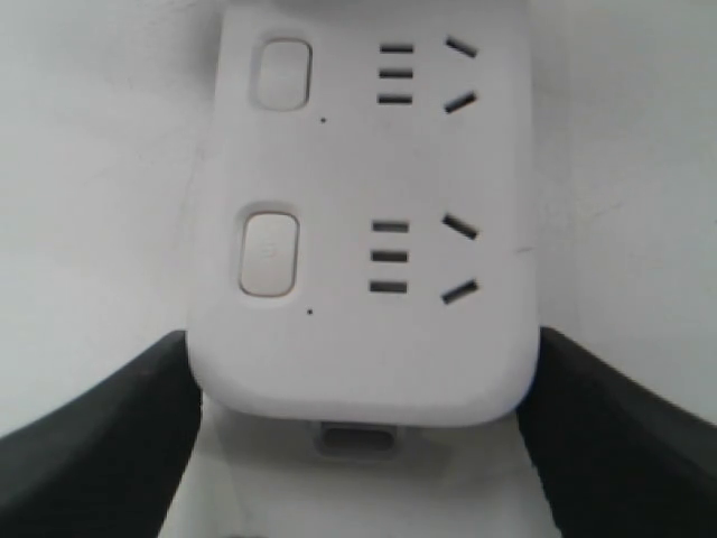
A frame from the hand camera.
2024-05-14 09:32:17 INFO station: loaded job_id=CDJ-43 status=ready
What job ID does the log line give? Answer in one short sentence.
The job ID is CDJ-43.
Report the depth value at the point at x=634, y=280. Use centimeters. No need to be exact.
14 centimeters
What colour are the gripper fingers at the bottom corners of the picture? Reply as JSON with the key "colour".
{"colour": "black"}
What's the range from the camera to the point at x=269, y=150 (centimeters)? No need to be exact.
11 centimeters
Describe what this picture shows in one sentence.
A close view of a white power strip with two switches and two sets of socket slots, lying on a pale surface, with a gripper reaching in from the bottom corners.
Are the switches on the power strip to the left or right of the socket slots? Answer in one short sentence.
The switches are to the left of the socket slots.
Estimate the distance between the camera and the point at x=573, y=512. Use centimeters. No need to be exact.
7 centimeters
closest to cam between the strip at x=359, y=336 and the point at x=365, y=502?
the strip at x=359, y=336
